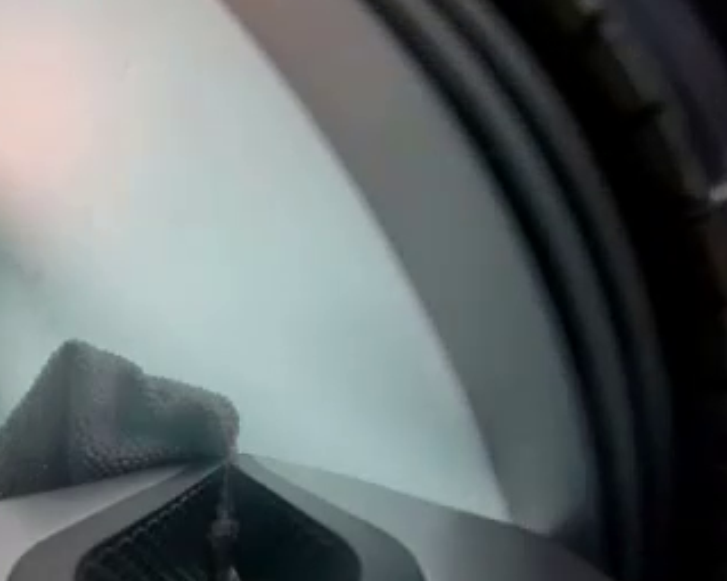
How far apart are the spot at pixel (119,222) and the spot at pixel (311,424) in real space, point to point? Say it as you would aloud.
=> nine centimetres
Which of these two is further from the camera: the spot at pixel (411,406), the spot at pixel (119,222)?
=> the spot at pixel (411,406)
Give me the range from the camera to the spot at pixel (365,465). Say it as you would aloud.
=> ten centimetres
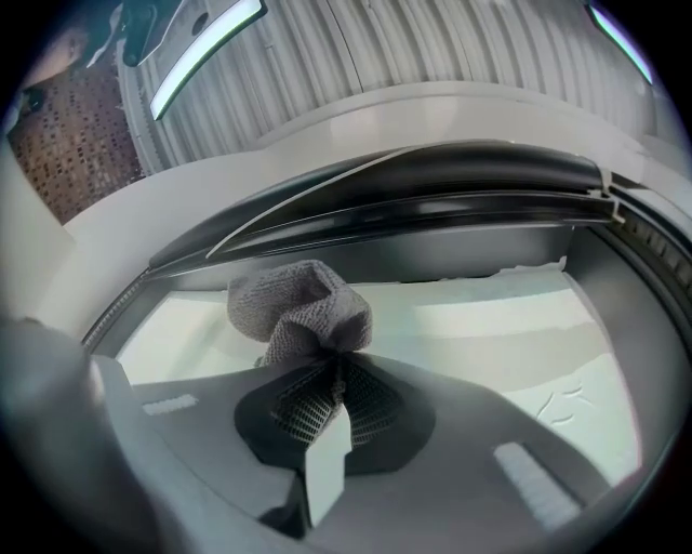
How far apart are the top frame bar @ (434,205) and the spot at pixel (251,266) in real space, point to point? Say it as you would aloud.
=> twenty centimetres
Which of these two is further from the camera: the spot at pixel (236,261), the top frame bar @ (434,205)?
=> the spot at pixel (236,261)
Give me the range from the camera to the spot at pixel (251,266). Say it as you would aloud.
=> eighteen centimetres
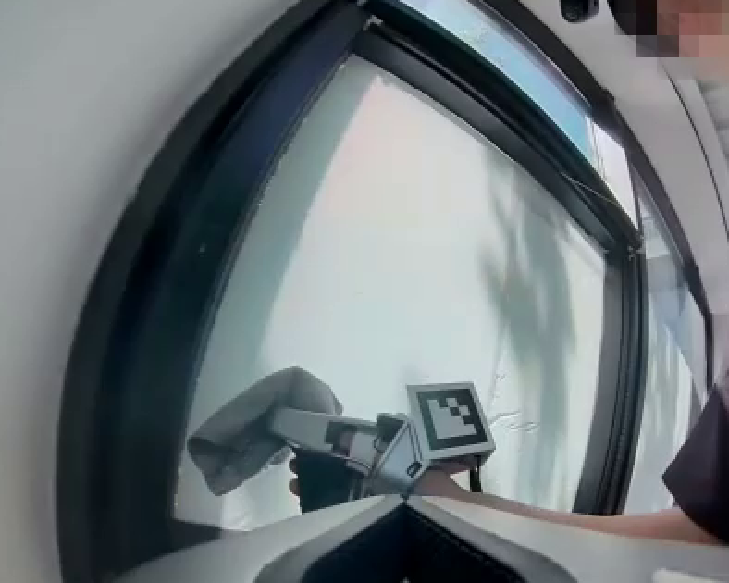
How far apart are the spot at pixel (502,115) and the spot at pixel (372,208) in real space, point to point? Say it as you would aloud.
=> thirty-seven centimetres
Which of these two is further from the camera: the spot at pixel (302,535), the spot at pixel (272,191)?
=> the spot at pixel (272,191)
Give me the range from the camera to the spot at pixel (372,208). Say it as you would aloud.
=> forty centimetres
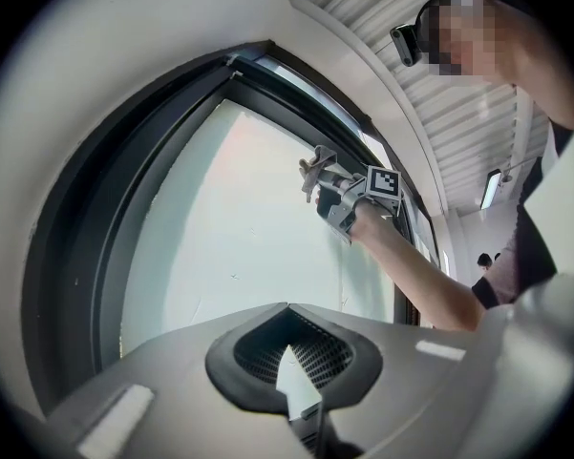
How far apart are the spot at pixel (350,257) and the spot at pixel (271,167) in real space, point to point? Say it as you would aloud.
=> thirty-two centimetres
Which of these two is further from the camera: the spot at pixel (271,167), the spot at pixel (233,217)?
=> the spot at pixel (271,167)
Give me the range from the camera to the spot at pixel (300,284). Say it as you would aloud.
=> twenty-eight centimetres
